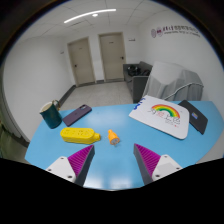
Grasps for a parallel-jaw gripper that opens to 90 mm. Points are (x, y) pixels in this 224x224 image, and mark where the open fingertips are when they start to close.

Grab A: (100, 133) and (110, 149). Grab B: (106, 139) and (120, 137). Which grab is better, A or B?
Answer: B

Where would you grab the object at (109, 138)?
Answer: [[105, 142], [117, 134]]

